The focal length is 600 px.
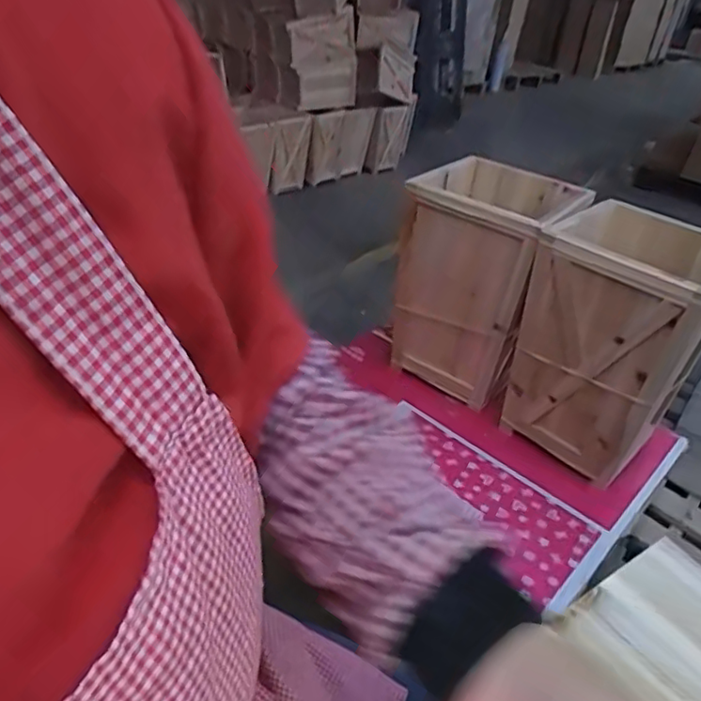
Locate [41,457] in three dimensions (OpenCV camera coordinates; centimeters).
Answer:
(-8.5, 2.9, 16.7)

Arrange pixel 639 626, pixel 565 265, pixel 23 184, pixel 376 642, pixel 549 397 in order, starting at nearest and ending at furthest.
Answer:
pixel 23 184 < pixel 376 642 < pixel 639 626 < pixel 565 265 < pixel 549 397

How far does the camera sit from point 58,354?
0.171m

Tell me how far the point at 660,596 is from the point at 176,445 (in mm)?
443

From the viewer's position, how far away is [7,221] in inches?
6.41

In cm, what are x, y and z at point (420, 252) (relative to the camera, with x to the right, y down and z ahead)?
(12.2, -17.1, 105.4)

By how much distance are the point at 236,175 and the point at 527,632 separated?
0.775ft

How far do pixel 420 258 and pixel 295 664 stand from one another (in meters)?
0.722

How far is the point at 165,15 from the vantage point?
206 mm

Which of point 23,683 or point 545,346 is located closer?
point 23,683

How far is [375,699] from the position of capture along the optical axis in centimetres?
56.2

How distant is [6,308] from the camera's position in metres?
0.162

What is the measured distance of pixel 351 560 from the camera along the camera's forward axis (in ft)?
1.026

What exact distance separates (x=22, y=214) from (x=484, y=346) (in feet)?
3.062

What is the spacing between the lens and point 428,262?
104.8 cm

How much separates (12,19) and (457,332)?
3.116 feet

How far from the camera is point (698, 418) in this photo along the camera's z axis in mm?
1538

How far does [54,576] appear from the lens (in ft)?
0.562

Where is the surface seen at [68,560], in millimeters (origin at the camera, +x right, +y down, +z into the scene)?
(-81, 60, 174)

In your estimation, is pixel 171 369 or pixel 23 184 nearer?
pixel 23 184

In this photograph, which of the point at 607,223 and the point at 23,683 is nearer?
the point at 23,683

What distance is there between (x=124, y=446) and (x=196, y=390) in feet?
0.101

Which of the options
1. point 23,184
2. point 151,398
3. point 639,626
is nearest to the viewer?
point 23,184
